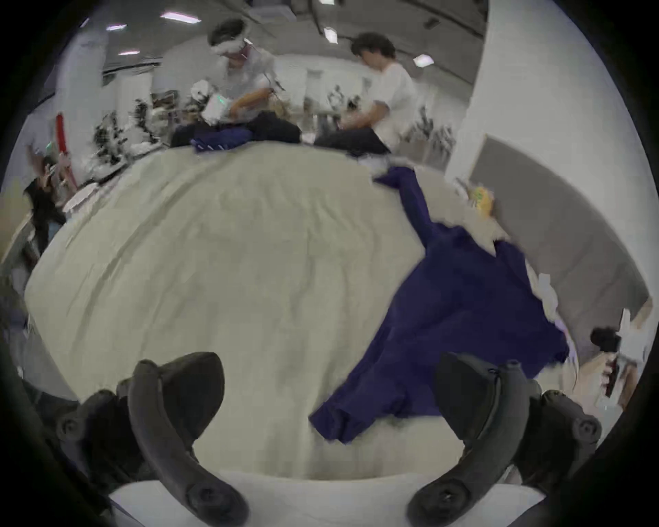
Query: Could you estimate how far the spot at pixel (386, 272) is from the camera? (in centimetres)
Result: 36.9 centimeters.
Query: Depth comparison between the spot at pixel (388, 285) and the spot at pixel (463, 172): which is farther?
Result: The spot at pixel (463, 172).
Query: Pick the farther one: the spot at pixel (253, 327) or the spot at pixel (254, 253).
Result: The spot at pixel (254, 253).
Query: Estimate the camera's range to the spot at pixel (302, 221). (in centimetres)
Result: 42.9 centimeters.
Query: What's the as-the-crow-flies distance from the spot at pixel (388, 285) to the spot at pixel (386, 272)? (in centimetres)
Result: 3.2 centimeters.
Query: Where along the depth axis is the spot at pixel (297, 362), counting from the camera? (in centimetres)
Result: 23.2 centimeters.
